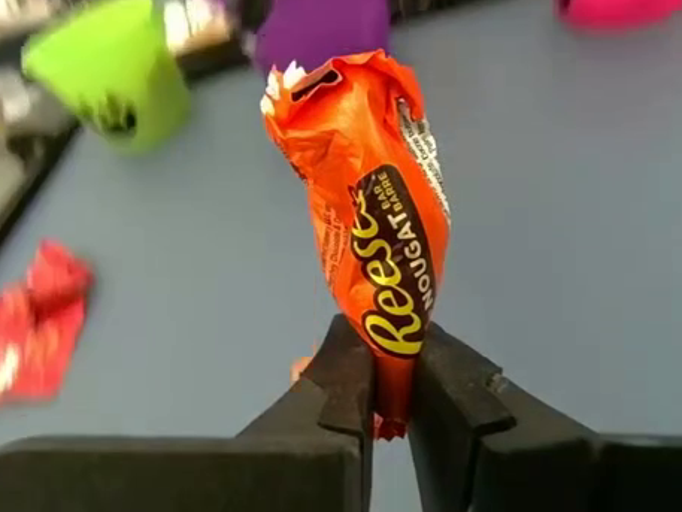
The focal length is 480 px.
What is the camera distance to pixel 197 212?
0.423m

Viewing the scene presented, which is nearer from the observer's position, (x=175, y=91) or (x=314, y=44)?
(x=314, y=44)

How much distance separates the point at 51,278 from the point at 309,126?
38.7cm

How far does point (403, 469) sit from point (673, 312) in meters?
0.158

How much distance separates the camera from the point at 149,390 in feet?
1.024

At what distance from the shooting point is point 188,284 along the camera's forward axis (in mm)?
366

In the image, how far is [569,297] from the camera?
0.872 ft

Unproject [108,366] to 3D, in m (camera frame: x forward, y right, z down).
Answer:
(0.336, -0.163, 0.077)

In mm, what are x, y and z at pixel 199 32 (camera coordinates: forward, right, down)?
(662, -194, -306)

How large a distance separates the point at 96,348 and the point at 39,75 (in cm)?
29.3

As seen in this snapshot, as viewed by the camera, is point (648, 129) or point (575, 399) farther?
point (648, 129)

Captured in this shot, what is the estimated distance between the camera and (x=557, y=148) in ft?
1.121

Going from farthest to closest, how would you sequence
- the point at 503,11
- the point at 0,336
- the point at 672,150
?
the point at 503,11 > the point at 0,336 > the point at 672,150

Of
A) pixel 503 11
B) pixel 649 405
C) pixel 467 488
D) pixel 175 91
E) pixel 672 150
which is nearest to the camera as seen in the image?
pixel 467 488

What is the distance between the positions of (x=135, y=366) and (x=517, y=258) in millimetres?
261

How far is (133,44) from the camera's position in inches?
18.45

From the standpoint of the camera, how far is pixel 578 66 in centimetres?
39.5

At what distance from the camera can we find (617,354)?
23.8cm

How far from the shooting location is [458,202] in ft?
1.107

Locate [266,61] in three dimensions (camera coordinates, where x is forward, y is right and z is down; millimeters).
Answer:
(409, -63, -164)

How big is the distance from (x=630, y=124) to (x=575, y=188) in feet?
0.239

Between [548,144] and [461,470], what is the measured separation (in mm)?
333

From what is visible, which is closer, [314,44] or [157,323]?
[157,323]
